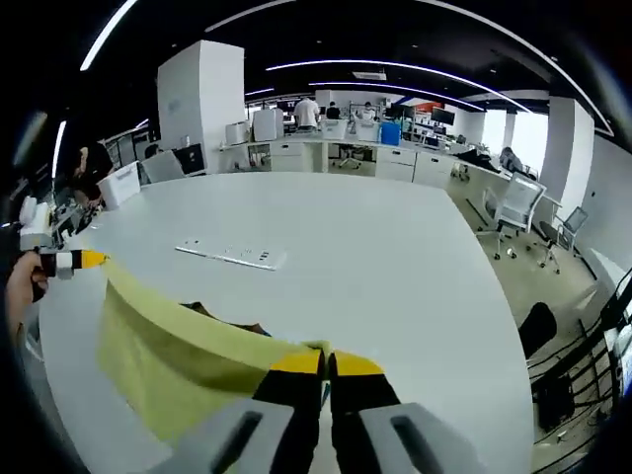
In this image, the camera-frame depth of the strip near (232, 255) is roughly 397 millimeters.
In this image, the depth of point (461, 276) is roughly 344 millimeters.
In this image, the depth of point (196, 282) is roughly 330 millimeters.
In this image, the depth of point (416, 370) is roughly 210 millimeters.
